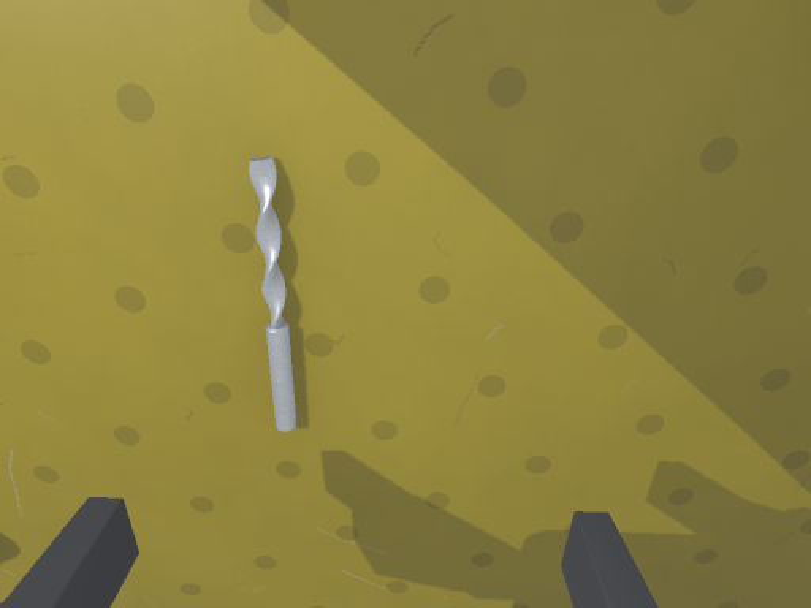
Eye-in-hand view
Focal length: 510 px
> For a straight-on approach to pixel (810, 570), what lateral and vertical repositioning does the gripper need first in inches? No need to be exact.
7 in to the right, 4 in down
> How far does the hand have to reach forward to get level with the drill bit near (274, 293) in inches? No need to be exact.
approx. 2 in
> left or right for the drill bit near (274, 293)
left
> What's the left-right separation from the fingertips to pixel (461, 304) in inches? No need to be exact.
1 in to the right
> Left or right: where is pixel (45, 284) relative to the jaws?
left
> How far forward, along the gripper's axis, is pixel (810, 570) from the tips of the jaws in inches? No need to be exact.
approx. 2 in
